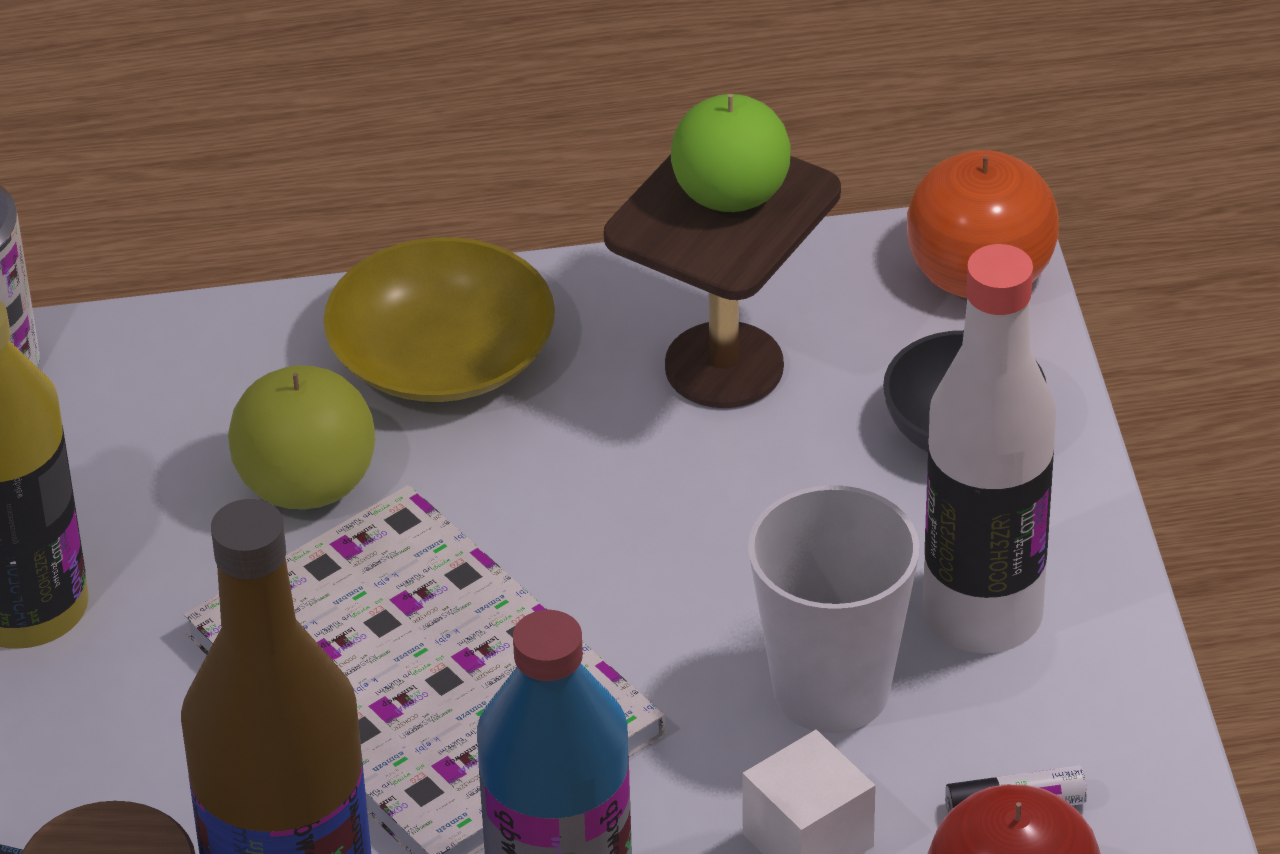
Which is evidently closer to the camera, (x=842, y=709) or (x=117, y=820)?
(x=117, y=820)

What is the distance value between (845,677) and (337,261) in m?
1.305

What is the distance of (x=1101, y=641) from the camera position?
7.144 feet

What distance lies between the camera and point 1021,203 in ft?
7.575

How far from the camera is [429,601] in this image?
2.185 m

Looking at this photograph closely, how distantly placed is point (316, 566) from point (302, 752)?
1.091 ft

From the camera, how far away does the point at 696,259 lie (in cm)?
221.3

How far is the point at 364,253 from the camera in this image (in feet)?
10.985

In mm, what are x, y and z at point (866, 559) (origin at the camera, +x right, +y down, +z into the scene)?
(110, 64, 2134)

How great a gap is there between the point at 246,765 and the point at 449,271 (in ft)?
1.758

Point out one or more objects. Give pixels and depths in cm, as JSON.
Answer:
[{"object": "cup", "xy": [832, 601], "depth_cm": 215.7}, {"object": "bottle", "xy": [270, 712], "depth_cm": 186.9}]

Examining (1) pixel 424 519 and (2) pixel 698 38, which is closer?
(1) pixel 424 519

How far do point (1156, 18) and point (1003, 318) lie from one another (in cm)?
153.8

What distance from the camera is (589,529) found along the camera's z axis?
2.240 metres

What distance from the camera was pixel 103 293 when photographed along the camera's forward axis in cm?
332.2

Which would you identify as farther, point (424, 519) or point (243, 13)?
point (243, 13)

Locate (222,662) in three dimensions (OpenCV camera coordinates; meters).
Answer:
(-0.177, 0.100, 1.868)

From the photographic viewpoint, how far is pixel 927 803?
2105 millimetres
